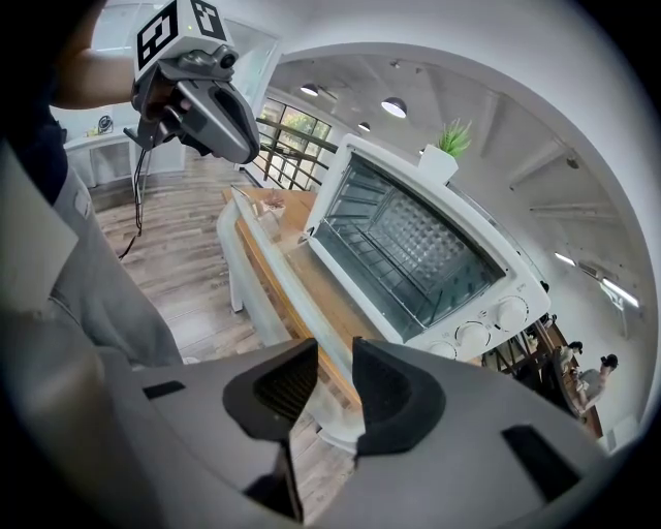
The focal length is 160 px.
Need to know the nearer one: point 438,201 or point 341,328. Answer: Point 438,201.
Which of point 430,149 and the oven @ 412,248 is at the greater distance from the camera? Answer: The oven @ 412,248.
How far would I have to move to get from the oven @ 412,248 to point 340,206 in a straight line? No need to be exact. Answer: 258 mm.
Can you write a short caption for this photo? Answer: A fisheye view past open gripper jaws shows a white toaster oven on a wooden-topped table in a bright room.
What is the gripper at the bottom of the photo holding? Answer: Nothing
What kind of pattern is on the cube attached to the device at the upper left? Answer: It has black and white square marker patterns.
